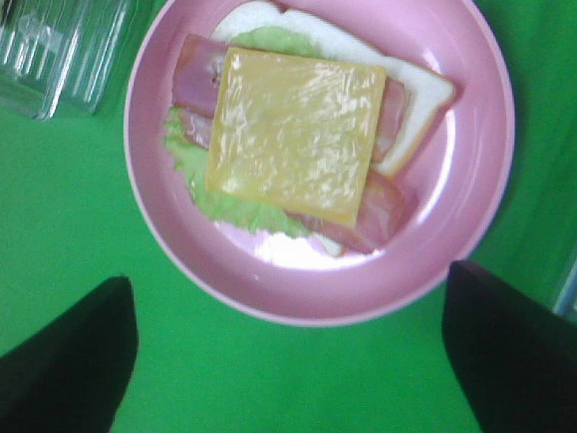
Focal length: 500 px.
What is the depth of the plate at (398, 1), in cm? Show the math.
True span ≈ 20.2 cm
Edges: (125, 140), (512, 140)
Span in the image = 512 − 125 = 387 px
Depth = focal length × true span / span in the image = 500 × 20.2 / 387 = 26.1 cm
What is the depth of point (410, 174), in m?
0.26
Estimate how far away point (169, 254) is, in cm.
28.2
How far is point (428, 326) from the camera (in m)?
0.27
